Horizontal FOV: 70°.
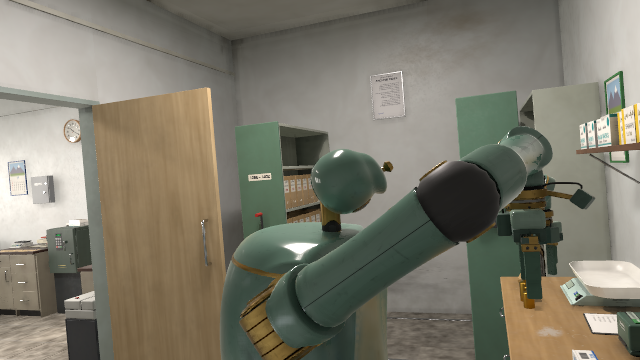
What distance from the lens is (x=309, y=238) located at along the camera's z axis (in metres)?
0.801

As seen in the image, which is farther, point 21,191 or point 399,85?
point 21,191

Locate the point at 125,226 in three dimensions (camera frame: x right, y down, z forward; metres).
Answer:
(-1.331, 0.318, 3.117)

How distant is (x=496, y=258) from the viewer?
301.1cm

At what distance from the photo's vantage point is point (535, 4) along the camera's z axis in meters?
4.025

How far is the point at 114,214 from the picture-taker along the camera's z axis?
3.142 meters

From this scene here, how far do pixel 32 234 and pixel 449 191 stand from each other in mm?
7090

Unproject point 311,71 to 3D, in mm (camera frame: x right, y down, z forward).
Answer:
(-89, -1135, 4765)

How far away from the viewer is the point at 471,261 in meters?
3.065

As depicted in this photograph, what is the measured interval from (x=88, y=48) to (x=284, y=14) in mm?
1881

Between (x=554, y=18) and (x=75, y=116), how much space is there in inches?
219.74

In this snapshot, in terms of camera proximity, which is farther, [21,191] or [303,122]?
[21,191]

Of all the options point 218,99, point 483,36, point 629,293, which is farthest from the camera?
point 218,99

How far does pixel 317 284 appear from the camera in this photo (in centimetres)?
57.3

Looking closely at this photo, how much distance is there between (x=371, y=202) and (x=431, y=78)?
1338 mm

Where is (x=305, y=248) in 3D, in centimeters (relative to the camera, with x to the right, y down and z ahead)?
(-2.4, 11.3, 75.3)

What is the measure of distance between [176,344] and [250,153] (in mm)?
1480

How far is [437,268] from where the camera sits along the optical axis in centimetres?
440.4

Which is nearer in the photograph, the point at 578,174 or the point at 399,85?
the point at 578,174

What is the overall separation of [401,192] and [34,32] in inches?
127.47

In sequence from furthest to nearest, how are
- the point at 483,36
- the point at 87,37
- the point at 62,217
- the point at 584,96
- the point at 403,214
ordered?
the point at 62,217
the point at 483,36
the point at 87,37
the point at 584,96
the point at 403,214

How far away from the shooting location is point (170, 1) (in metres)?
3.870

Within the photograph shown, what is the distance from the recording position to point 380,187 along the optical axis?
86.0 cm
